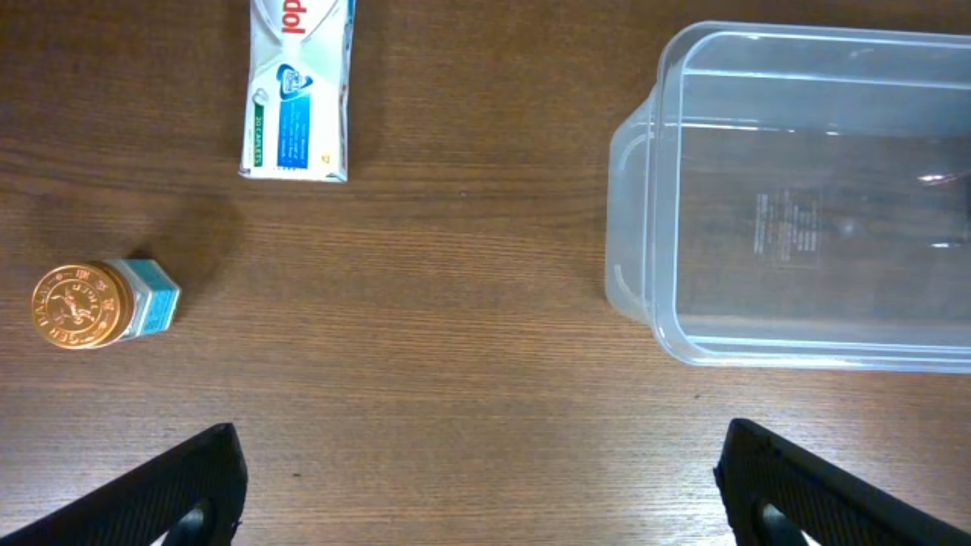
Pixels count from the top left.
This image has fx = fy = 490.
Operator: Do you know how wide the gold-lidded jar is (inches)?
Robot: 1.4 in
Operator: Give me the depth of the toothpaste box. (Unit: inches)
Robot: 9.5 in
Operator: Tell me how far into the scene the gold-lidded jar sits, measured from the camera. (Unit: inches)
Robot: 8.5 in
